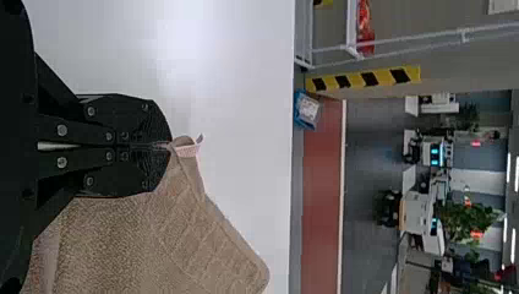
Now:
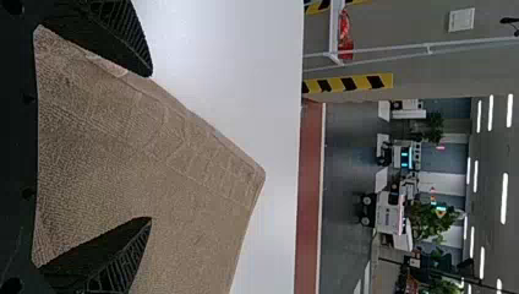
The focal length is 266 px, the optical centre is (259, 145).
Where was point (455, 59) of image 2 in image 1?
[497, 46]
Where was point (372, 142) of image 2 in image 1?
[398, 139]
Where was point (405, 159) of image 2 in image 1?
[436, 156]
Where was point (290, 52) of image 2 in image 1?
[274, 46]
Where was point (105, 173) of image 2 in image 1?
out of view
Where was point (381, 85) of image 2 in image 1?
[406, 79]
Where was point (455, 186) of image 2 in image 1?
[494, 185]
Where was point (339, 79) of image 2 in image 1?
[359, 74]
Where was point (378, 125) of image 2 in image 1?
[405, 121]
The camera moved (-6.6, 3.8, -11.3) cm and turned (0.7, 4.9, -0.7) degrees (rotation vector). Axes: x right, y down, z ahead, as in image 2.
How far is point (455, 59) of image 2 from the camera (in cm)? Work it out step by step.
Match in image 1: (497, 46)
Lens distortion: small
With the camera's turn undone = (497, 46) rotated by (-0.7, -4.9, 0.7) degrees = (459, 59)
Disparity in x = 459 − 455 = 4 px, too small to triangulate
Depth by eye ≈ 160.9 cm
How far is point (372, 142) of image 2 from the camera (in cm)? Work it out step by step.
Match in image 1: (398, 139)
Lens distortion: small
With the camera's turn undone = (398, 139) rotated by (-0.7, -4.9, 0.7) degrees = (370, 144)
Disparity in x = 370 − 372 = -2 px, too small to triangulate
Depth by eye ≈ 561.1 cm
